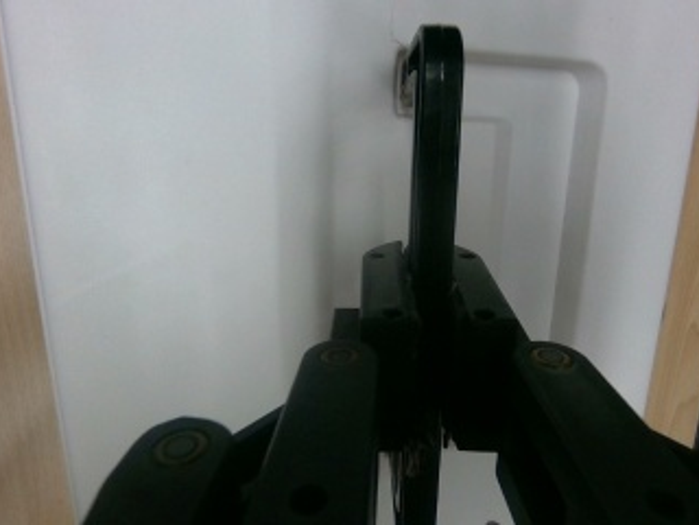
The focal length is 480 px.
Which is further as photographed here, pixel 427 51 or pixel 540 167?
pixel 540 167

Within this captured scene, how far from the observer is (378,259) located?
10.5 centimetres

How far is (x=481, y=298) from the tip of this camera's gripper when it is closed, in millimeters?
30

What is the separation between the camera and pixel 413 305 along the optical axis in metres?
0.082

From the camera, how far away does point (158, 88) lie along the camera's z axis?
0.607ft

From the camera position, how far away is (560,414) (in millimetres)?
60

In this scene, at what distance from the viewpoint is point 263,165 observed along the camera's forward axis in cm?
19.3

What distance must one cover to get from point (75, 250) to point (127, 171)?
0.041 m

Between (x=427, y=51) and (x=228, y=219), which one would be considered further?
(x=228, y=219)

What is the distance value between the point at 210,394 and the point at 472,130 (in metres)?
0.164

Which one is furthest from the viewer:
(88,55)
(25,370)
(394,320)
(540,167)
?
(25,370)

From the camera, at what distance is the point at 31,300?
0.268 meters

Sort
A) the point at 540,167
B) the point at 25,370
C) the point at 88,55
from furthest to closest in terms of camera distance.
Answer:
the point at 25,370 > the point at 540,167 > the point at 88,55

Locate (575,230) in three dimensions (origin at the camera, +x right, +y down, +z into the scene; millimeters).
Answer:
(104, -15, 213)

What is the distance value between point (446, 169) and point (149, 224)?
0.151 m

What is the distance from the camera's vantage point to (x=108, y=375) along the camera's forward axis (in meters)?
0.215

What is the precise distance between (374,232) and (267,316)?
0.059m

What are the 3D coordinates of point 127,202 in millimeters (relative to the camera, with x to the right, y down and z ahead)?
(-89, -24, 195)

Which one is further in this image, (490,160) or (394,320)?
(490,160)

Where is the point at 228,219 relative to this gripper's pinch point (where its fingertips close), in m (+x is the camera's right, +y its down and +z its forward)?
(-0.063, -0.024, 0.085)

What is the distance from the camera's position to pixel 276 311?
20.7 centimetres

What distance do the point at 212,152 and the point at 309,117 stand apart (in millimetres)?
41

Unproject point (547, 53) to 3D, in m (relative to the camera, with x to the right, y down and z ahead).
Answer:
(0.083, -0.087, 0.193)

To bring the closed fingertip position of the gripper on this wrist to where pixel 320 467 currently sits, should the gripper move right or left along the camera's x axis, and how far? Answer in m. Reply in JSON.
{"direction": "left", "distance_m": 0.017}

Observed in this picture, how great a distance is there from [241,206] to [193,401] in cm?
9.2

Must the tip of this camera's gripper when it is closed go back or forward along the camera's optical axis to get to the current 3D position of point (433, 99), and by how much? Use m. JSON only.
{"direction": "back", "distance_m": 0.033}

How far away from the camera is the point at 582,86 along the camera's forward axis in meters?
0.199
